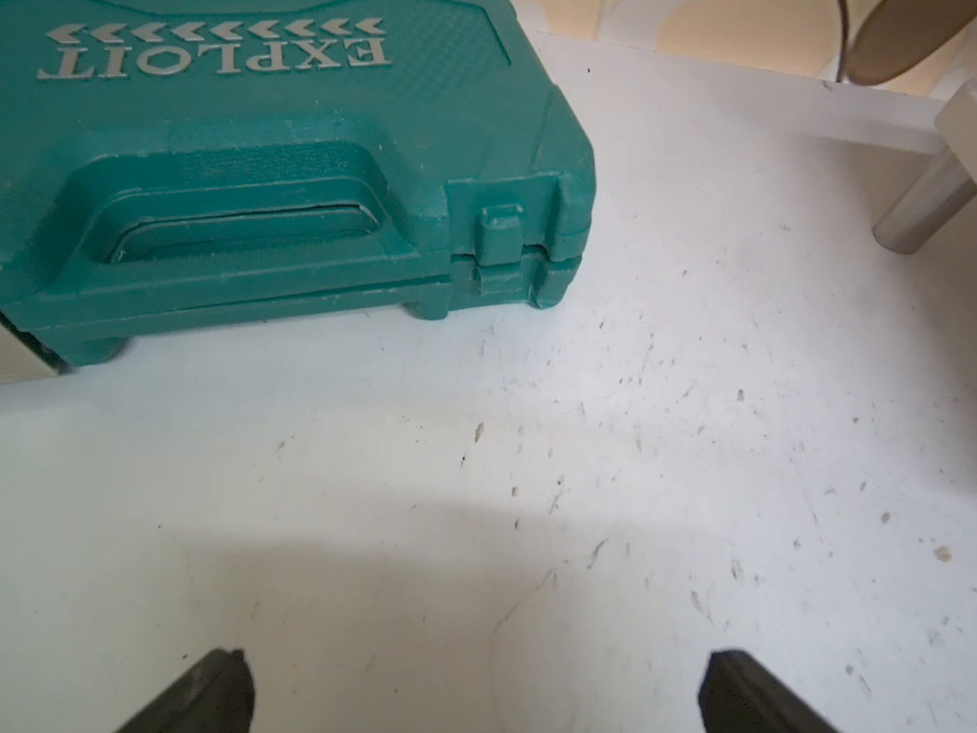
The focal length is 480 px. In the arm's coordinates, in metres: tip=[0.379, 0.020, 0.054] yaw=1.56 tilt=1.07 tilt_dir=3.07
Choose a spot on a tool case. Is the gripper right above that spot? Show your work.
Tool case: at (180, 161)
Where the gripper would land: (460, 696)
Offset right in the picture ≈ -0.096 m
Offset up in the picture ≈ 0.135 m
Picture right, in the arm's axes = (cos(yaw), sin(yaw)) = (cos(1.56), sin(1.56)) = (0.011, 1.000)
Picture up, in the arm's axes = (-sin(yaw), cos(yaw)) = (-1.000, 0.011)
Move = offset right · picture right + offset up · picture up = -0.096 · (0.011, 1.000) + 0.135 · (-1.000, 0.011) = (-0.136, -0.095) m
Goal = tip + move = (0.379, 0.020) + (-0.136, -0.095) = (0.243, -0.075) m
Length of the move = √((-0.136)² + (-0.095)²) = 0.166 m
Lined up (within 0.02 m)? 0.166 ≥ 0.02, so no
